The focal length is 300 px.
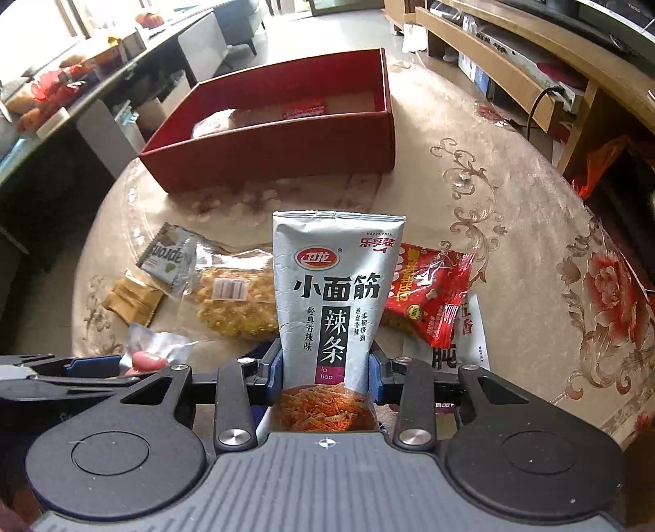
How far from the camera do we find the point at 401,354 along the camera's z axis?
19.7cm

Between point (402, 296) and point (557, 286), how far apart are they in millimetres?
137

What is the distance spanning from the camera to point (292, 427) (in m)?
0.105

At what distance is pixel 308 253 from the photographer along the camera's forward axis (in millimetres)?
135

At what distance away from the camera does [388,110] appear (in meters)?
0.224

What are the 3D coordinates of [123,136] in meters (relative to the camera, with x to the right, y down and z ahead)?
(-0.473, -0.325, 0.540)

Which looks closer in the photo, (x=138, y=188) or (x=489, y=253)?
(x=489, y=253)

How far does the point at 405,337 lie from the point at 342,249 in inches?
3.71

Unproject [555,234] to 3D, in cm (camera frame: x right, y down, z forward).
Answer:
(20.3, -3.7, 21.5)

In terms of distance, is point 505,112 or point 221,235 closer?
point 221,235

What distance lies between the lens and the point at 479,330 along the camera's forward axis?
177 millimetres

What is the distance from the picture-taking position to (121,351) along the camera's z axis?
242 mm

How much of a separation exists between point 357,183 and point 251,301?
152 mm

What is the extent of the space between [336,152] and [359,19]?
6.943ft

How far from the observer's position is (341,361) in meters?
0.117

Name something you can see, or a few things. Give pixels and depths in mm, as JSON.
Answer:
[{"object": "red packet", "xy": [430, 295], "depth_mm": 189}, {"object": "red box", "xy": [286, 151], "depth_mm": 270}, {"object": "silver spicy-strip pouch", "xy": [334, 295], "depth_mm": 128}]

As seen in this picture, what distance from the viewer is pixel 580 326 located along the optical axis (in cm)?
17.6

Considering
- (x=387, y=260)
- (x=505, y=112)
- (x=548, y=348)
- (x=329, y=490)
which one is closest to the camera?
(x=329, y=490)
